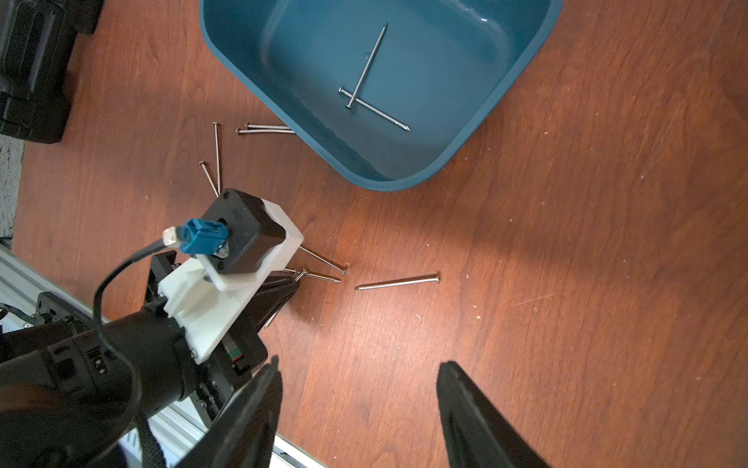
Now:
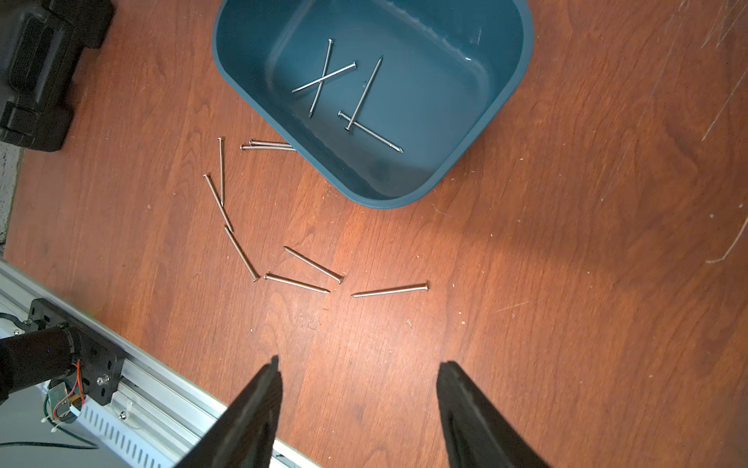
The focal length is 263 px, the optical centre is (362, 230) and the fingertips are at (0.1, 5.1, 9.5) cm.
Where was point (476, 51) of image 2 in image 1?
[494, 10]
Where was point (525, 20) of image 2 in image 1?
out of view
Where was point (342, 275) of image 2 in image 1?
[345, 266]
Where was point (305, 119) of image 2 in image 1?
[303, 98]
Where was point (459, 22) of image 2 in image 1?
out of view
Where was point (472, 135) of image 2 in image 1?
[487, 107]
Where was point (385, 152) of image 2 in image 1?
[390, 130]
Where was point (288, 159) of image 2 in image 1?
[287, 142]
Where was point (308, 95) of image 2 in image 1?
[306, 71]
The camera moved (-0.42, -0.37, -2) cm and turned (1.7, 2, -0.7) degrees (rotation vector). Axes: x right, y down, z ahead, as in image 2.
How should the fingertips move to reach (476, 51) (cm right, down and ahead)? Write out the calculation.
In image 1: (494, 10)
Lens distortion: small
With the camera's turn undone = (494, 10) rotated by (-1.7, -2, 0.7) degrees = (482, 28)
Disparity in y = 28 − 51 = -23 px
Pixels from centre = 28 − 230 = -202 px
Depth = (focal length × move down − pixels from centre × move ahead) ÷ disparity = (263 × (-0.37) − (-202) × (-2)) ÷ (-23) = (-97.31 − 404) ÷ (-23) = -501.31 ÷ (-23) = 21.8 cm
Right of the camera ≈ 9.6 cm
Down from the camera ≈ -13.8 cm
From the fingertips = (right, down, depth) − fingertips = (9.6, -13.8, 21.8) − (0.1, 5.1, 9.5) = (9.5, -18.9, 12.3) cm
Between the fingers? no
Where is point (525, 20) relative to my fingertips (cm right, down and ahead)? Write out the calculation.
In image 1: out of view, so can't triangulate
Depth ≈ 15.7 cm
Right of the camera ≈ 9.9 cm
Down from the camera ≈ -11.7 cm
From the fingertips = (right, down, depth) − fingertips = (9.9, -11.7, 15.7) − (0.1, 5.1, 9.5) = (9.8, -16.8, 6.2) cm
Between the fingers? no
